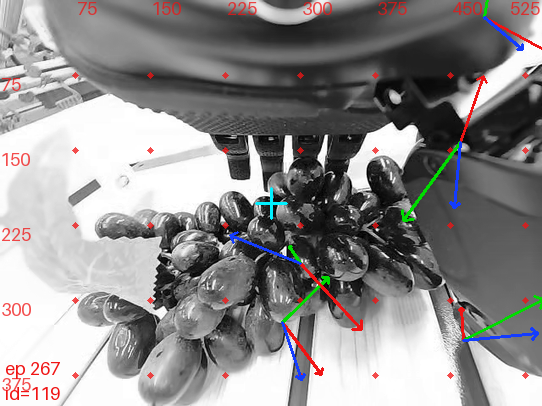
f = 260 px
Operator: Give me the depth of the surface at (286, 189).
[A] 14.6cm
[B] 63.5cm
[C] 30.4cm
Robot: [A]
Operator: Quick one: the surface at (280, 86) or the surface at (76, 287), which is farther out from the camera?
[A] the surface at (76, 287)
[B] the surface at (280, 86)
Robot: [A]
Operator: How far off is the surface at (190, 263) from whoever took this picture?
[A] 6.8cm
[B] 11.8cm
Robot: [B]
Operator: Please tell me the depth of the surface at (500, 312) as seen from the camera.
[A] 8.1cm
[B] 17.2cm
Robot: [A]
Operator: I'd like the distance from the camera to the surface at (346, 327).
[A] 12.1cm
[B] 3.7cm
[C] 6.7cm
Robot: [A]
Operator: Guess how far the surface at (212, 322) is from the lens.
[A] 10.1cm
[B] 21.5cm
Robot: [A]
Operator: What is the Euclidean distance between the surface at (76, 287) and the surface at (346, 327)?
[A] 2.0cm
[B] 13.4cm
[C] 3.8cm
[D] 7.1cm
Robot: [B]
